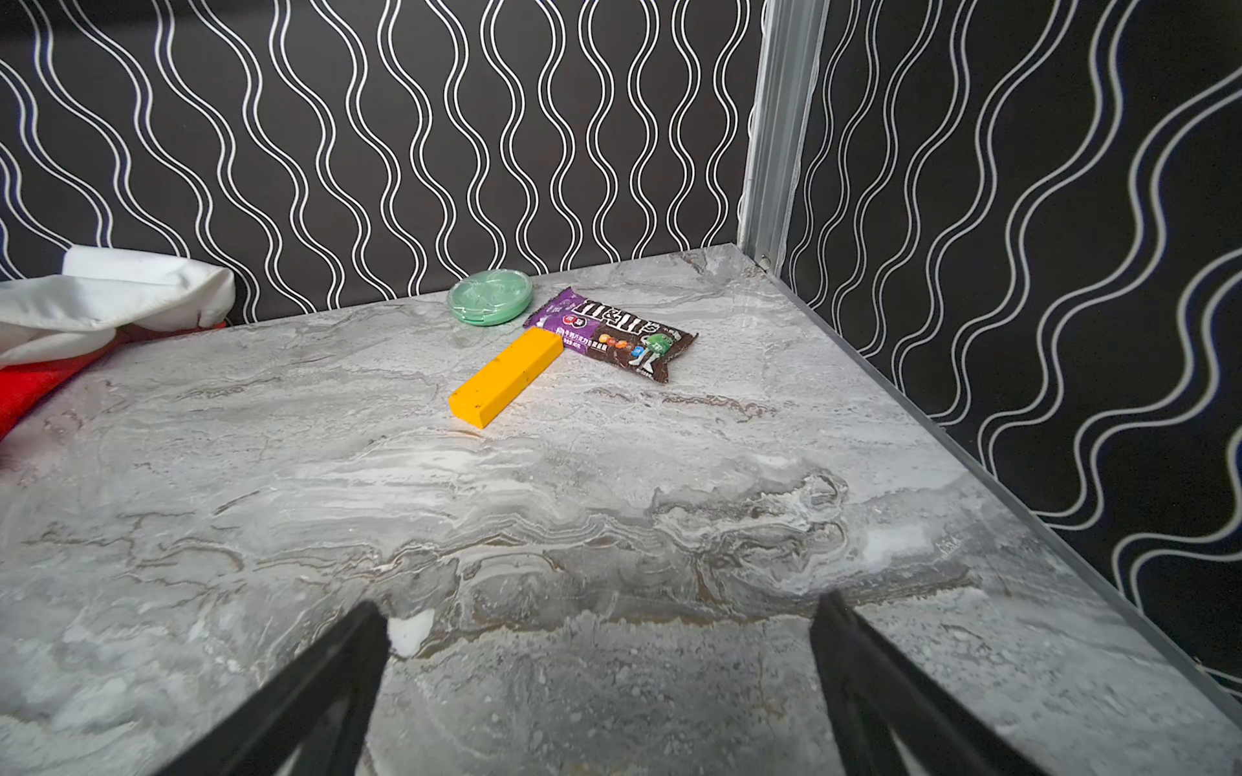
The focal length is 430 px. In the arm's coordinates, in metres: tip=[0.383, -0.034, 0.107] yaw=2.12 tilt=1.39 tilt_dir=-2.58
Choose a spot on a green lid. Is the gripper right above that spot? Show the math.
Green lid: pixel (489, 297)
Spot straight below the gripper: (613, 763)
Offset right in the picture ≈ -0.096 m
Offset up in the picture ≈ 0.294 m
Picture right, in the arm's axes = (cos(yaw), sin(yaw)) = (cos(2.12), sin(2.12)) = (-0.522, 0.853)
Picture up, in the arm's axes = (-sin(yaw), cos(yaw)) = (-0.853, -0.522)
Move = offset right × picture right + offset up × picture up = -0.096 × (-0.522, 0.853) + 0.294 × (-0.853, -0.522) = (-0.201, -0.235) m
Goal = tip + move = (0.383, -0.034) + (-0.201, -0.235) = (0.182, -0.269) m
Distance to move = √((-0.201)² + (-0.235)²) = 0.309 m
Lined up (within 0.02 m)? 0.309 ≥ 0.02, so no
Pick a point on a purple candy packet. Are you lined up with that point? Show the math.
Purple candy packet: pixel (605, 332)
Spot straight below the gripper: (613, 763)
Offset right in the picture ≈ 0.004 m
Offset up in the picture ≈ 0.232 m
Picture right, in the arm's axes = (cos(yaw), sin(yaw)) = (cos(2.12), sin(2.12)) = (-0.522, 0.853)
Picture up, in the arm's axes = (-sin(yaw), cos(yaw)) = (-0.853, -0.522)
Move = offset right × picture right + offset up × picture up = 0.004 × (-0.522, 0.853) + 0.232 × (-0.853, -0.522) = (-0.200, -0.118) m
Goal = tip + move = (0.383, -0.034) + (-0.200, -0.118) = (0.183, -0.152) m
Distance to move = √((-0.200)² + (-0.118)²) = 0.232 m
Lined up (within 0.02 m)? 0.232 ≥ 0.02, so no
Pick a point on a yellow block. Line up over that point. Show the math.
Yellow block: pixel (476, 402)
Spot straight below the gripper: (613, 763)
Offset right in the picture ≈ -0.082 m
Offset up in the picture ≈ 0.171 m
Picture right, in the arm's axes = (cos(yaw), sin(yaw)) = (cos(2.12), sin(2.12)) = (-0.522, 0.853)
Picture up, in the arm's axes = (-sin(yaw), cos(yaw)) = (-0.853, -0.522)
Move = offset right × picture right + offset up × picture up = -0.082 × (-0.522, 0.853) + 0.171 × (-0.853, -0.522) = (-0.103, -0.159) m
Goal = tip + move = (0.383, -0.034) + (-0.103, -0.159) = (0.280, -0.193) m
Distance to move = √((-0.103)² + (-0.159)²) = 0.189 m
Already lined up (within 0.02 m)? 0.189 ≥ 0.02, so no
